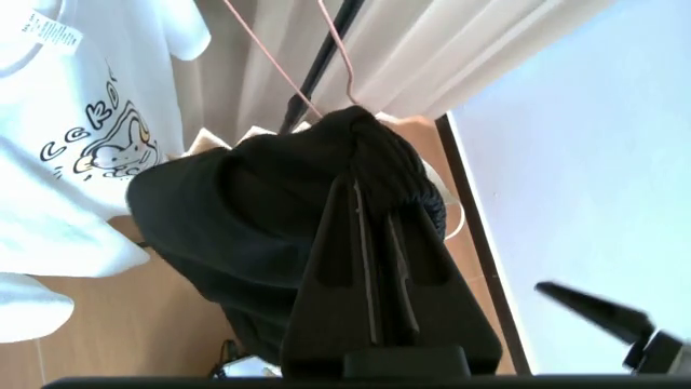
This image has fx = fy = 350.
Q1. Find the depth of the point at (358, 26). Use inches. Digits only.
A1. 31.5

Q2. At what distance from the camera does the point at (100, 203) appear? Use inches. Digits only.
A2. 26.7

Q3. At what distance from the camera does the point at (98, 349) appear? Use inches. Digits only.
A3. 43.0

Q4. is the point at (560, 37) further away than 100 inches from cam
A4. no

